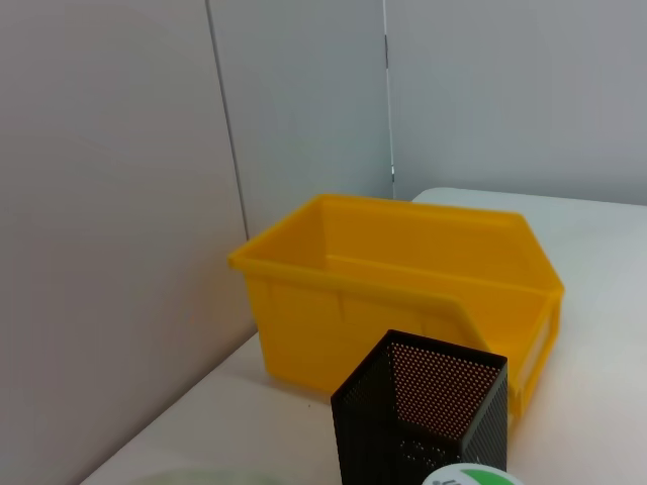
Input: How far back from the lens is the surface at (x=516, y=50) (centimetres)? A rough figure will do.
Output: 78 cm.
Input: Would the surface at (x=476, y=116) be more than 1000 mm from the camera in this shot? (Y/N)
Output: N.
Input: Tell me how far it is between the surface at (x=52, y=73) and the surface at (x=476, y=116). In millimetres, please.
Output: 601 mm.
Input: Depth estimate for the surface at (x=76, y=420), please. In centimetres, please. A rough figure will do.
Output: 43 cm.
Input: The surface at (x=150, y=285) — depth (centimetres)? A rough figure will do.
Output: 47 cm.
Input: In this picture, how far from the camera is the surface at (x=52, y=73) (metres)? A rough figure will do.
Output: 0.38 m.
